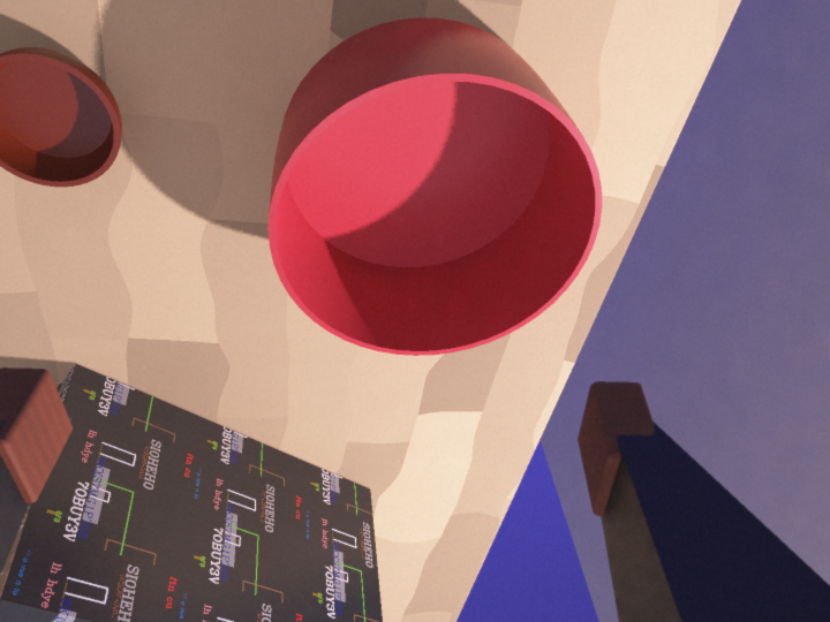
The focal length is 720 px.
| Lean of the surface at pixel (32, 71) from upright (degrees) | 90 |
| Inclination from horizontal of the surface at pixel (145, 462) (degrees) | 90 |
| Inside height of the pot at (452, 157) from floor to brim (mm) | 53 |
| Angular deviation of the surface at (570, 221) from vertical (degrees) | 2 |
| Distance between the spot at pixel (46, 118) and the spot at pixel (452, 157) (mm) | 155 |
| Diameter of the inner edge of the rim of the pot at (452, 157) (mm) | 114 |
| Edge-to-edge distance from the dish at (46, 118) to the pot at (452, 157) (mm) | 55 |
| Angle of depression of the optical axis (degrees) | 49 |
